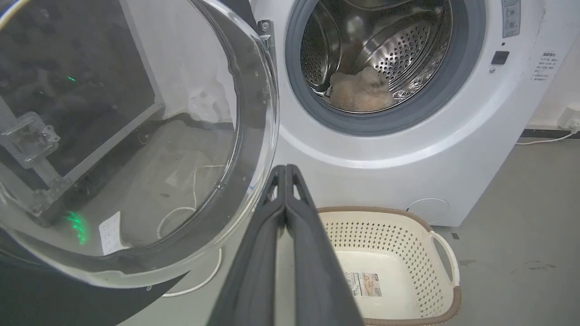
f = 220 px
Q: Is the point at [429, 13] at less than 30 centimeters from the camera? Return JSON.
A: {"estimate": false}
Q: How much more depth does the point at [510, 269] have than the point at [413, 111] in centimetres? Return JSON.
A: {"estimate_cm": 8.4}
Q: What's the camera depth reading for the point at [398, 14] in centimetres? Return JSON.
A: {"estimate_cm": 64.4}
Q: depth from camera for the point at [355, 140]
[centimetres] Return JSON.
A: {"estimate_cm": 51.0}
Q: Is the point at [309, 52] at less than 39 centimeters from the camera? Return JSON.
A: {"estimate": false}
Q: Depth to the point at [431, 89], please. [centimetres] Return JSON.
A: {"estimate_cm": 45.1}
Q: Please give distance of the point at [510, 269] from the point at [429, 13]. [centimetres] Return JSON.
A: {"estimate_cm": 71.9}
Q: what's the real distance the point at [398, 14] to the point at [309, 52]
[centimetres] Return JSON.
A: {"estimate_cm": 28.5}
